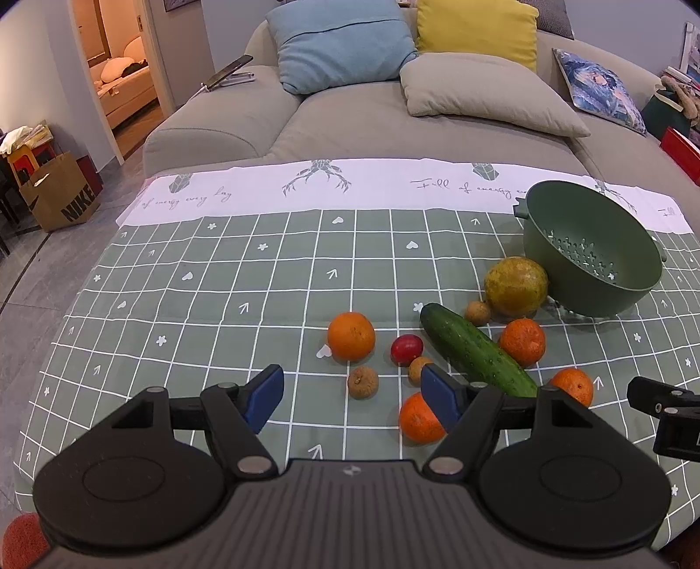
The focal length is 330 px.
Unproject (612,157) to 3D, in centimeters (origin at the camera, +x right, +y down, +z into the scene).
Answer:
(67.5, -35.1, 58.7)

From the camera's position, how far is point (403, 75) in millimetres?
723

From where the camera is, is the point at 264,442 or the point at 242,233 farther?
the point at 242,233

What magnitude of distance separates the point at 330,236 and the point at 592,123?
941 millimetres

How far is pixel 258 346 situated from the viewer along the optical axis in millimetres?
323

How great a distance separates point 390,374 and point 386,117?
0.61 m

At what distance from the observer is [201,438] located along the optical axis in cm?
25.4

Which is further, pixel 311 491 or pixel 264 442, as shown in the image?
pixel 264 442

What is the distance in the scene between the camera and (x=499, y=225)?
425 millimetres

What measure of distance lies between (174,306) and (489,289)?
0.37 m

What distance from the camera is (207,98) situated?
0.70 m

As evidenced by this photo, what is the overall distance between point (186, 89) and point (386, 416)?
9.724 feet

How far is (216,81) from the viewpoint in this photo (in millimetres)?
724

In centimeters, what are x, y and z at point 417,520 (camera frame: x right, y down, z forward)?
(1.1, 3.9, 4.6)

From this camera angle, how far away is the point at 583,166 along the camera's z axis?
1.925 feet

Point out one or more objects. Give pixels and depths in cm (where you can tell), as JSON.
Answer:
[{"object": "longan", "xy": [363, 382], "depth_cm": 27.2}, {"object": "orange", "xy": [420, 418], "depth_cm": 23.7}, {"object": "Nike paper bag", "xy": [61, 193]}]

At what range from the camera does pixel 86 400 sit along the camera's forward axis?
281mm

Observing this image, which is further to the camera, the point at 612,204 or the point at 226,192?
the point at 226,192
